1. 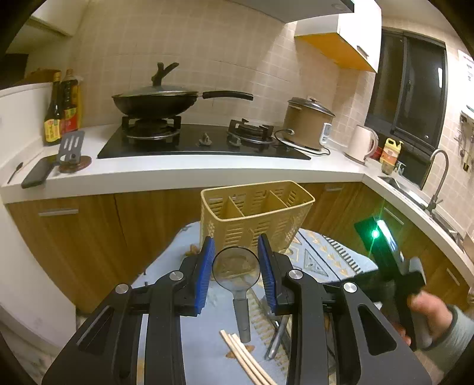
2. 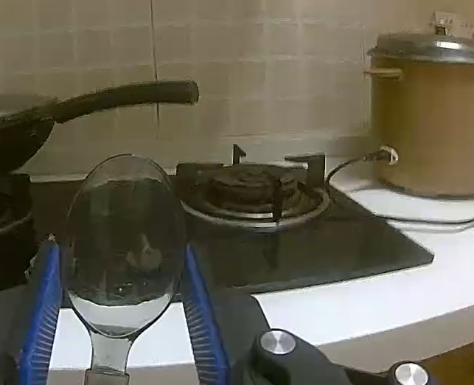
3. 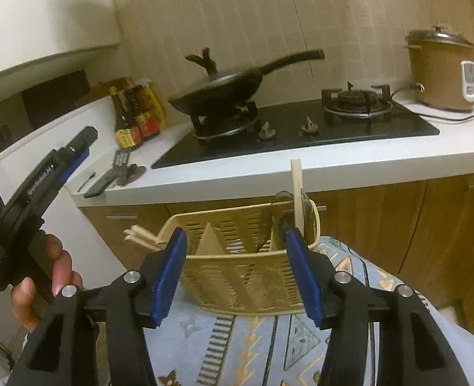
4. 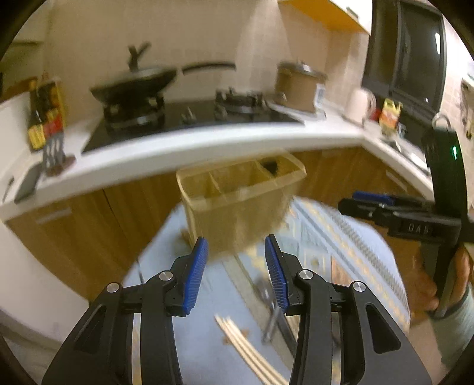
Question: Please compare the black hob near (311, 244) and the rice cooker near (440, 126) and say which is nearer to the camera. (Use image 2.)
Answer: the black hob

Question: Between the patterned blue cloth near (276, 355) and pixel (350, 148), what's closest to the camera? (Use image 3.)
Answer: the patterned blue cloth near (276, 355)

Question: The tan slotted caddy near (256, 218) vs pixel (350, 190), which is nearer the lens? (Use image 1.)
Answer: the tan slotted caddy near (256, 218)

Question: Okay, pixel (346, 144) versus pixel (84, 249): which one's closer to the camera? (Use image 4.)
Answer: pixel (84, 249)

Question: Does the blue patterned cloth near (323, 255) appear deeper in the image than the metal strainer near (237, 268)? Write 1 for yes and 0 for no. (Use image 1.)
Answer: 1

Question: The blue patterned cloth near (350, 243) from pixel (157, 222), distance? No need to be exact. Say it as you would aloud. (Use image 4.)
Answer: fifty centimetres

